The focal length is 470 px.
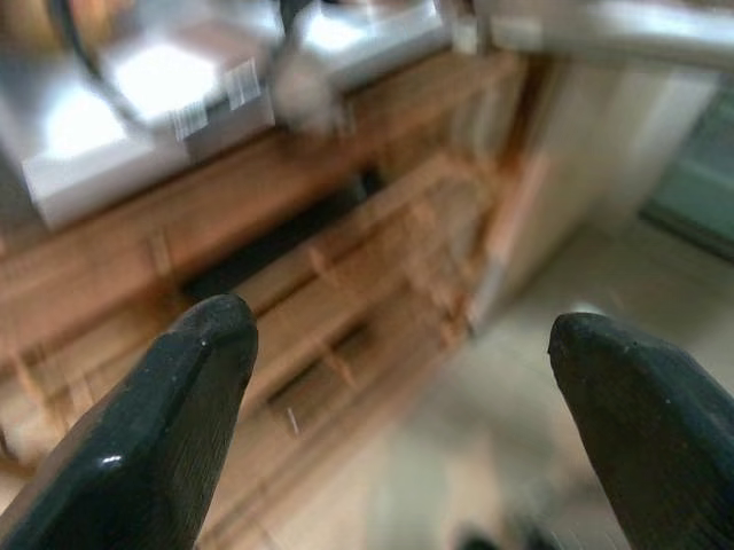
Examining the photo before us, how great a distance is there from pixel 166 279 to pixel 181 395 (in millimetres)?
229

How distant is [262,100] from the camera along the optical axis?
301 millimetres

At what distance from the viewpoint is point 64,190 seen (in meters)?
0.241

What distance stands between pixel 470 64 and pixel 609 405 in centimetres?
43.3

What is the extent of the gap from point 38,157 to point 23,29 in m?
0.088

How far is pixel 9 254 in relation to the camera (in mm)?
245

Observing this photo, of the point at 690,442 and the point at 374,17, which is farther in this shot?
the point at 374,17

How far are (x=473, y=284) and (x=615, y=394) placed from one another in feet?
2.578

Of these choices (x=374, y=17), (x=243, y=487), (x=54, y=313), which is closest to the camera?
(x=54, y=313)

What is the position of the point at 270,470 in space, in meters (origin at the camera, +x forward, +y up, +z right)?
(0.761, -0.321, -0.167)

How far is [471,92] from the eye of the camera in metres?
0.453

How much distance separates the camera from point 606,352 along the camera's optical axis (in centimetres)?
8.1

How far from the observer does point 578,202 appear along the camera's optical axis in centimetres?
90.2

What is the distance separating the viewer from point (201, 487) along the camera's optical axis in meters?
0.074

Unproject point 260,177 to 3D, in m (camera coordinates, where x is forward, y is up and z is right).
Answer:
(0.314, 0.066, -0.075)

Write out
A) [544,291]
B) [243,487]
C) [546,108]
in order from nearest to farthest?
1. [546,108]
2. [243,487]
3. [544,291]

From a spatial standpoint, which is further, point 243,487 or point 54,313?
point 243,487

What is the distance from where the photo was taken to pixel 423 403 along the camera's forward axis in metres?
0.868

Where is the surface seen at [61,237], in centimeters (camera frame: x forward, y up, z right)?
(25.6, 2.1, -17.2)

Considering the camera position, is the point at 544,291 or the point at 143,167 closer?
the point at 143,167

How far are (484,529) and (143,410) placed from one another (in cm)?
86.8

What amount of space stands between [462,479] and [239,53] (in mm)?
764

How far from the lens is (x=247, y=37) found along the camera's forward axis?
1.005 ft
